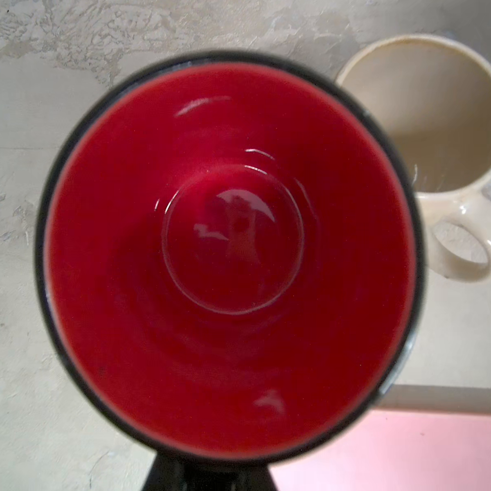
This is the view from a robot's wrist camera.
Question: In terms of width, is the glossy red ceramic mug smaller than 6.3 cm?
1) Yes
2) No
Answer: 2

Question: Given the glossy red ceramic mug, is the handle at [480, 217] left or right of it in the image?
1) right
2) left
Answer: 1

